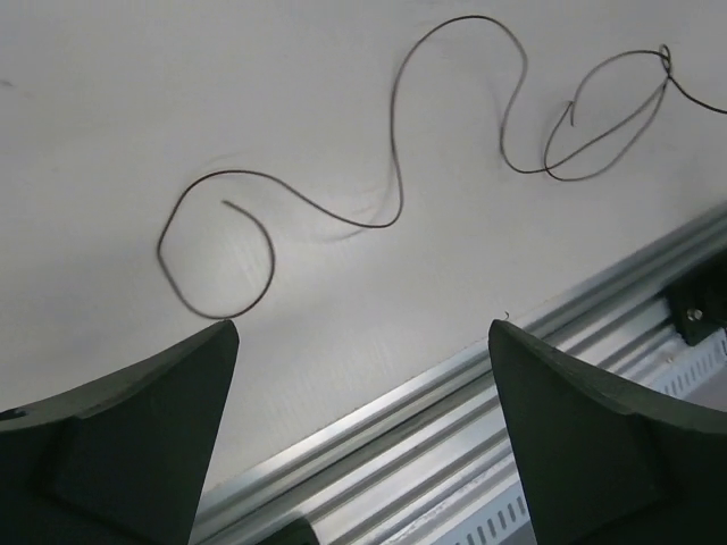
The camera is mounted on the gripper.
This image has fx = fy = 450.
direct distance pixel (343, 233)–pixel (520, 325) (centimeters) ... 18.0
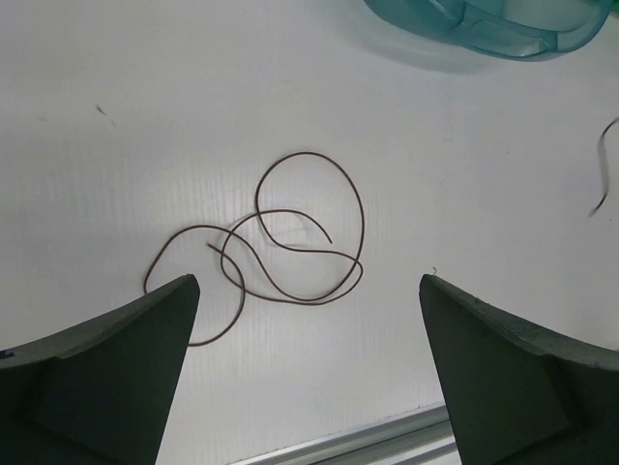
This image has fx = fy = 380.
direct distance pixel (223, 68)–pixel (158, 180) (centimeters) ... 9.6
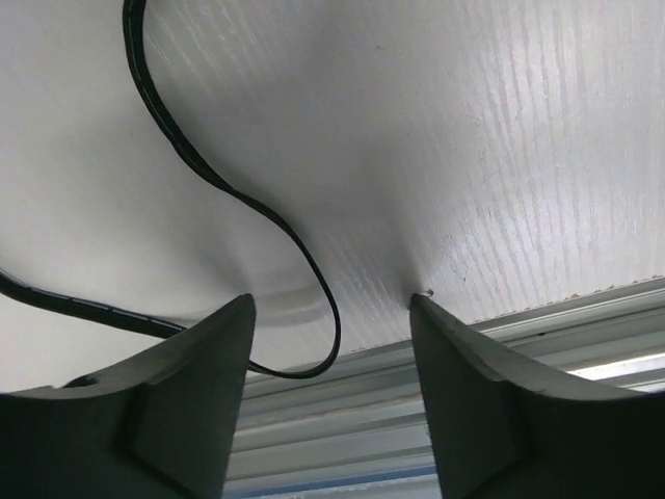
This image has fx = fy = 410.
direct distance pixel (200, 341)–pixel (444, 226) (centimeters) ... 8.2
